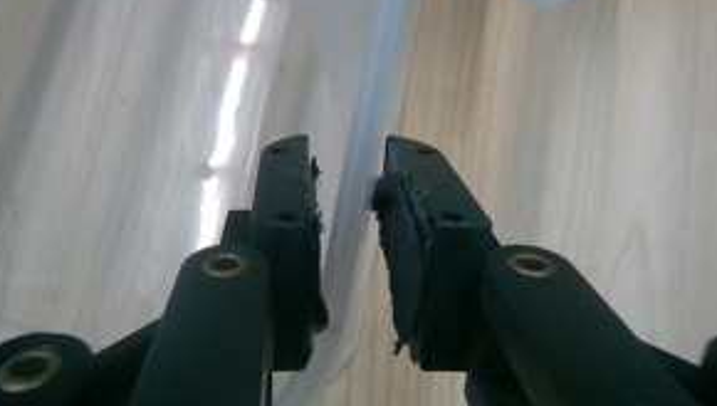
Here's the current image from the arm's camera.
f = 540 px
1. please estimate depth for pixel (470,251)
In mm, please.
81 millimeters
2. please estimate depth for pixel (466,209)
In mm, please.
85 millimeters
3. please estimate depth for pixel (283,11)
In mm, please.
219 millimeters
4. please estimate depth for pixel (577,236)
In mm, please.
186 millimeters
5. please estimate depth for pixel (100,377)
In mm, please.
60 millimeters
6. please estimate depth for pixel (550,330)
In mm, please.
65 millimeters
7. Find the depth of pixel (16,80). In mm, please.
223 millimeters
